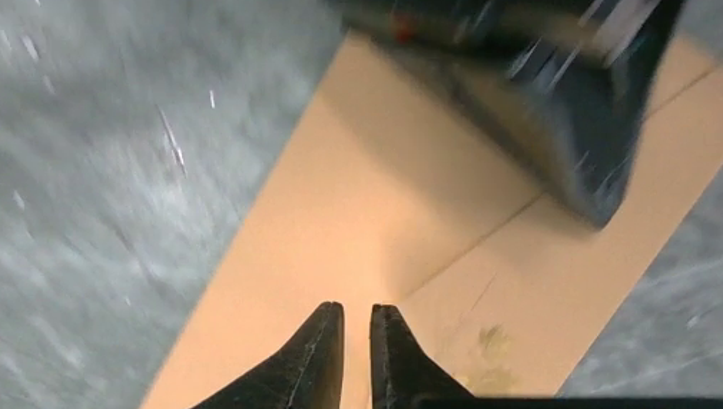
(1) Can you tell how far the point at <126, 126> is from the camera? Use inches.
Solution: 7.3 inches
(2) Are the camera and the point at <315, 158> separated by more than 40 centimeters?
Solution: no
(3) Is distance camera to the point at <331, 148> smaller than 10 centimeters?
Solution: no
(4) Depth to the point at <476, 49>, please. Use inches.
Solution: 4.3 inches
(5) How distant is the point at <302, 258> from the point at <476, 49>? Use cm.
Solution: 9.8 centimeters
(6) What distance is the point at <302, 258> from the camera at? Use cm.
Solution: 18.8 centimeters
